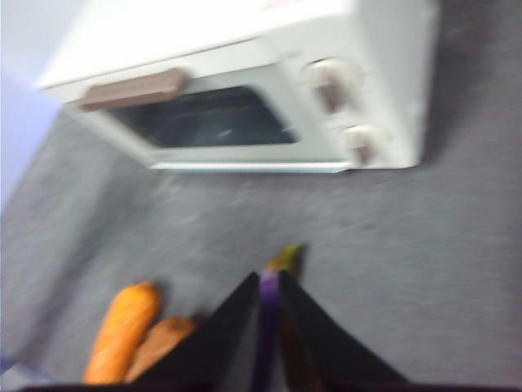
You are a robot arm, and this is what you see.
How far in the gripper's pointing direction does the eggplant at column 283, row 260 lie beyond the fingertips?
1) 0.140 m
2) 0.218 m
2)
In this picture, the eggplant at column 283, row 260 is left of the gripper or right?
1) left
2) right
2)
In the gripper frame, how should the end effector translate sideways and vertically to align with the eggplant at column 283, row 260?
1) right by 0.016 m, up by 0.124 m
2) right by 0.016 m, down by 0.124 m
2)
